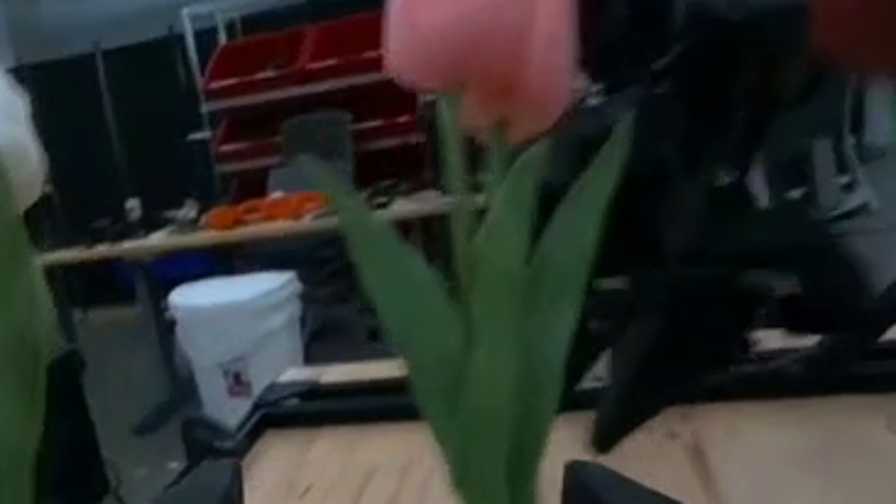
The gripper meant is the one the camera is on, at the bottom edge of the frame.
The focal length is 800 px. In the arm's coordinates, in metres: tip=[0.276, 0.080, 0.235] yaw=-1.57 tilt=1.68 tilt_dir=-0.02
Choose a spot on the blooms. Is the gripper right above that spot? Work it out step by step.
Blooms: at (476, 15)
Going straight down, the gripper lands: below the image
Gap right in the image ≈ 0.030 m
Gap up in the image ≈ 0.076 m
Image right, in the arm's axes = (cos(yaw), sin(yaw)) = (cos(-1.57), sin(-1.57)) = (0.001, -1.000)
Image up, in the arm's axes = (-sin(yaw), cos(yaw)) = (1.000, 0.001)
Move = gap right × image right + gap up × image up = 0.030 × (0.001, -1.000) + 0.076 × (1.000, 0.001) = (0.076, -0.030) m
Goal = tip + move = (0.276, 0.080) + (0.076, -0.030) = (0.352, 0.050) m
Length of the move = √(0.076² + (-0.030)²) = 0.082 m
Lined up (within 0.02 m)? 0.082 ≥ 0.02, so no
